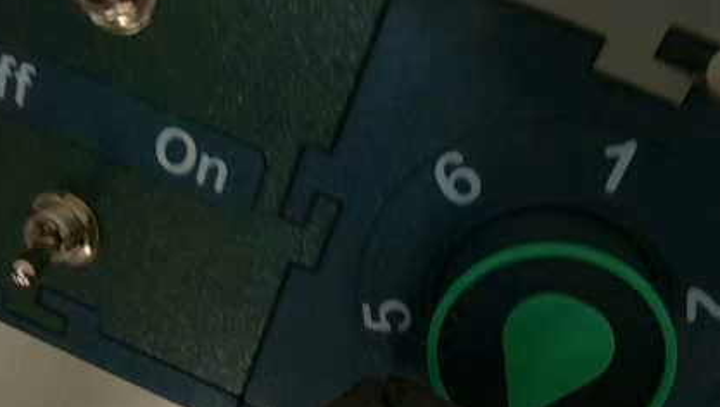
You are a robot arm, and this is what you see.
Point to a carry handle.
I'd need a view that shows the carry handle, and this one doesn't.
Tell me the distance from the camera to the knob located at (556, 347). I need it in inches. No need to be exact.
That's 5in.
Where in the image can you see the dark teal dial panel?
(392, 156)
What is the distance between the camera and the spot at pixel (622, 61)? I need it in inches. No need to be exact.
5in, roughly.
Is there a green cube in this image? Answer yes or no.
no
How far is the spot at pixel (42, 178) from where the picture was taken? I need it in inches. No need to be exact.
About 6in from the camera.
